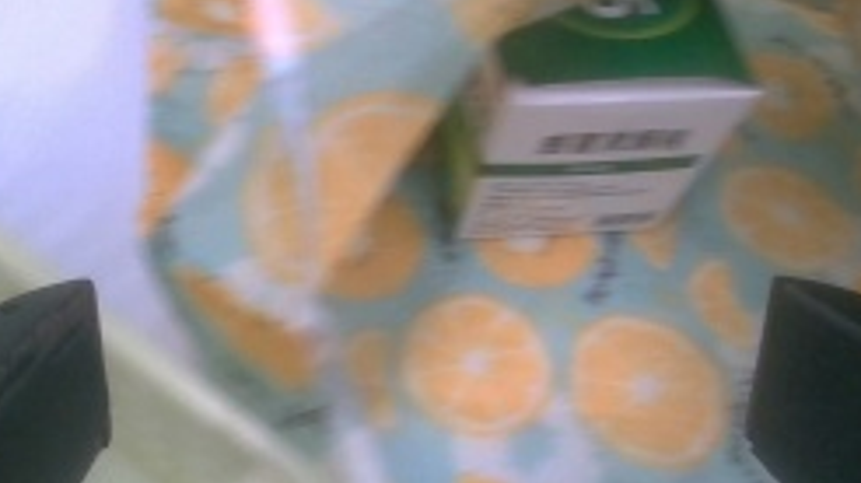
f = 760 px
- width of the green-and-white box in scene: 8.9 centimetres
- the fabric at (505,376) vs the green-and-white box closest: The green-and-white box
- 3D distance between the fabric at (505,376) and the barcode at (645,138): 8.4 centimetres
